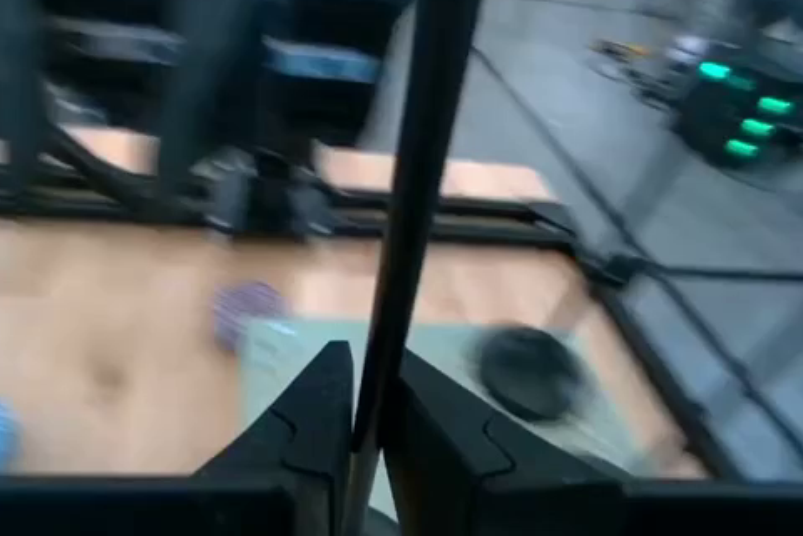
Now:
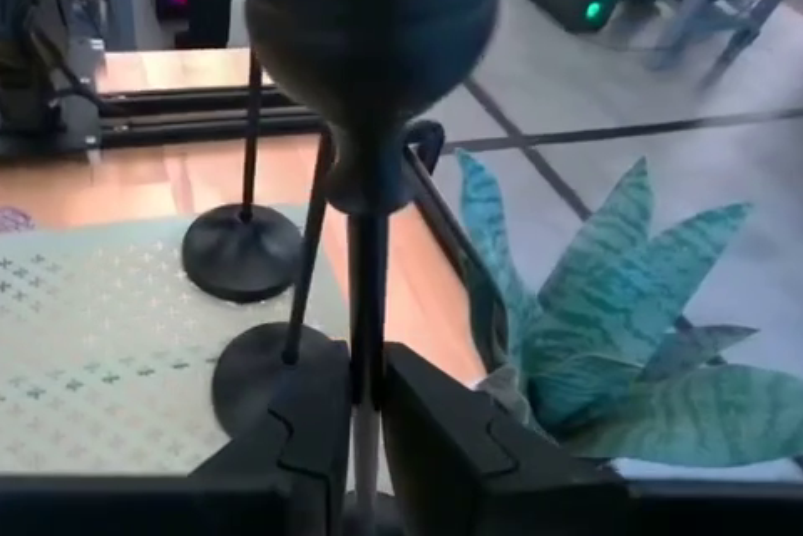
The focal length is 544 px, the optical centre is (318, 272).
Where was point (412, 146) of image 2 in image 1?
[613, 275]
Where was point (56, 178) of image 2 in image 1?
[284, 257]
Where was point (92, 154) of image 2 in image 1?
[317, 241]
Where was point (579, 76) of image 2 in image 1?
[722, 213]
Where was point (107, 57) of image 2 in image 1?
[332, 154]
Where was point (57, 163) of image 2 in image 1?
[285, 244]
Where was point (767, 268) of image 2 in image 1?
out of view
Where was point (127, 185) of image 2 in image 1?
[346, 273]
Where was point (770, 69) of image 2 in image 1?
out of view
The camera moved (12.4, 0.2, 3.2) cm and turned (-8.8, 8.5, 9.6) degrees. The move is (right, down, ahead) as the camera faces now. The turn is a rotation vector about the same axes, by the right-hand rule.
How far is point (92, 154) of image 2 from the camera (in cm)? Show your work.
Same point in image 1: (317, 241)
Lens distortion: small
Corrected for the turn = (317, 241) rotated by (8.8, -8.5, -9.6) degrees = (222, 163)
Parallax in x = 222 − 92 = 130 px
Pixels from centre = 222 − 318 = -96 px
Depth = (focal length × move right − pixels from centre × move ahead) ÷ parallax = (544 × 12.4 − (-96) × 3.2) ÷ 130 = (6745.6 − (-307.2)) ÷ 130 = 7052.8 ÷ 130 = 54.3 cm
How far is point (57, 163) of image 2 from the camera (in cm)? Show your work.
Same point in image 1: (285, 244)
Lens distortion: small
Corrected for the turn = (285, 244) rotated by (8.8, -8.5, -9.6) degrees = (190, 171)
Parallax in x = 190 − 57 = 133 px
Pixels from centre = 190 − 318 = -128 px
Depth = (focal length × move right − pixels from centre × move ahead) ÷ parallax = (544 × 12.4 − (-128) × 3.2) ÷ 133 = (6745.6 − (-409.6)) ÷ 133 = 7155.2 ÷ 133 = 53.8 cm
